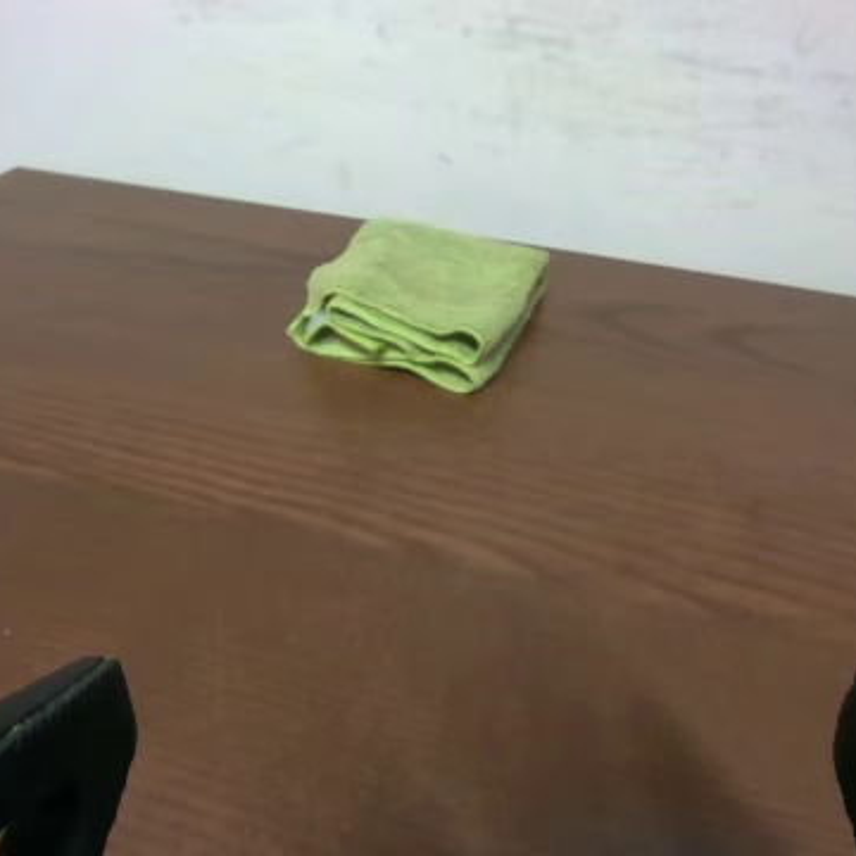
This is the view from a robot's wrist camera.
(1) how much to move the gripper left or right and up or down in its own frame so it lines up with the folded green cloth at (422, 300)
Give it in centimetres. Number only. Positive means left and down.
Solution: +3.5, +6.1
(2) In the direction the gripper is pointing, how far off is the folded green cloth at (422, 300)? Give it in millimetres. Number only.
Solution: 374
